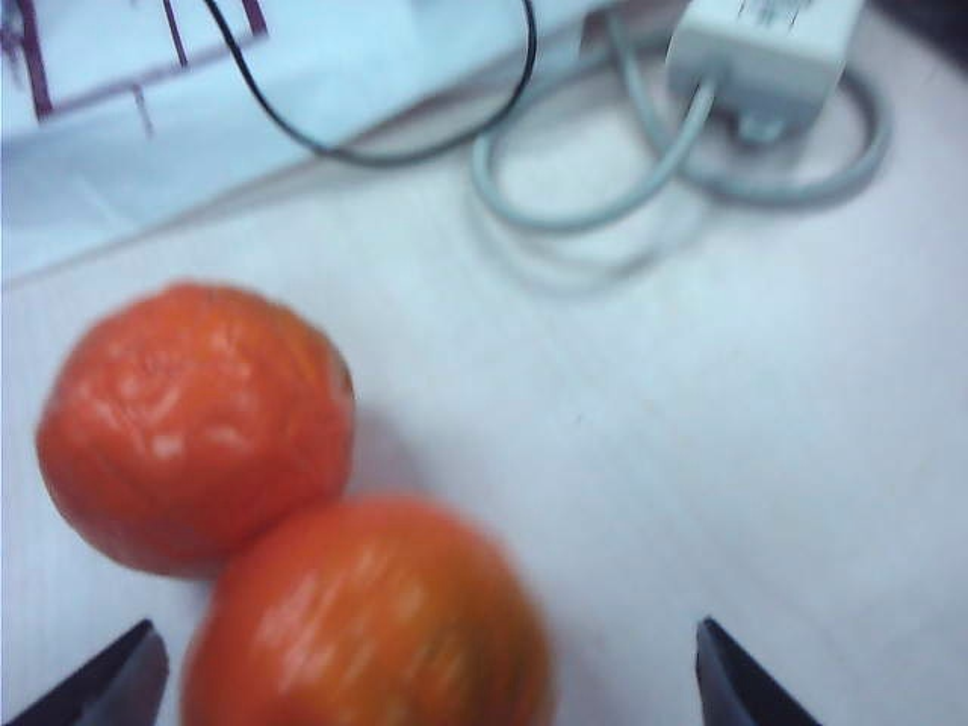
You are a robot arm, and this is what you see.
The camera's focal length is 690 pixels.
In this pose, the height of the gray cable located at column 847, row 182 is 26mm.
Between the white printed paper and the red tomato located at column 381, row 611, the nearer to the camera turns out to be the red tomato.
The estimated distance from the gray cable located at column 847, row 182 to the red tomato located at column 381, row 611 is 220mm.
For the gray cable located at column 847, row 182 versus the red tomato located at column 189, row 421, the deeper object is the gray cable.
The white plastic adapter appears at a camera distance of 232mm.
